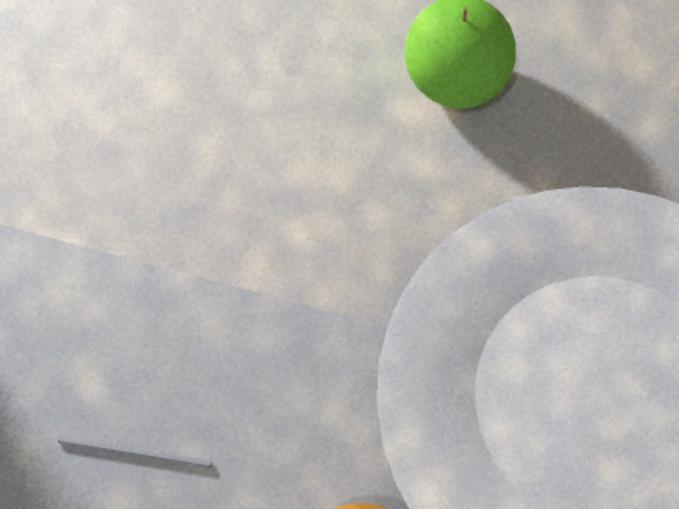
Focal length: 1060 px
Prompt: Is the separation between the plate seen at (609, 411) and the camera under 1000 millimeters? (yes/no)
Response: yes

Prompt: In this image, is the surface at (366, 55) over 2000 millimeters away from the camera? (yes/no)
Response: no

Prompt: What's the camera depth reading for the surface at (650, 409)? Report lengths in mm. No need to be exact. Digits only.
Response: 583

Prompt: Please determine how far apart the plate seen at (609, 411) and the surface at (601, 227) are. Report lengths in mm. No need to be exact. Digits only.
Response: 113

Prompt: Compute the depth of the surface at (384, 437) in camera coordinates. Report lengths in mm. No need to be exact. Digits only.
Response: 571

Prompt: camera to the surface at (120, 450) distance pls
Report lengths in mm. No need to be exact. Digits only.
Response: 586

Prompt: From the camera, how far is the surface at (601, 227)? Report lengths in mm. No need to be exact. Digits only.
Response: 625

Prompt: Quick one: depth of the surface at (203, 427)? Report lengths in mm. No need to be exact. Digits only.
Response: 593

